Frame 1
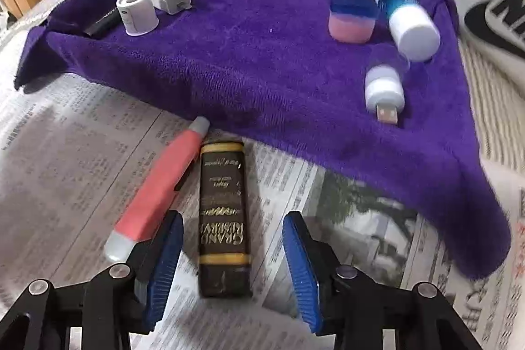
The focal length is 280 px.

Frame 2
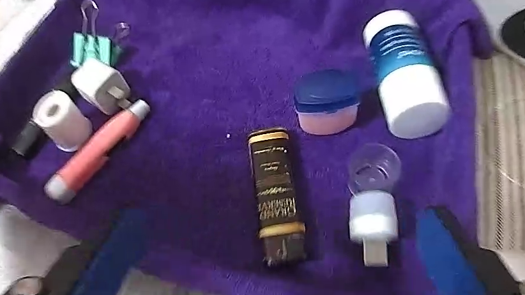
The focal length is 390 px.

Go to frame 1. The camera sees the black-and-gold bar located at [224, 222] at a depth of 12.0 centimeters.
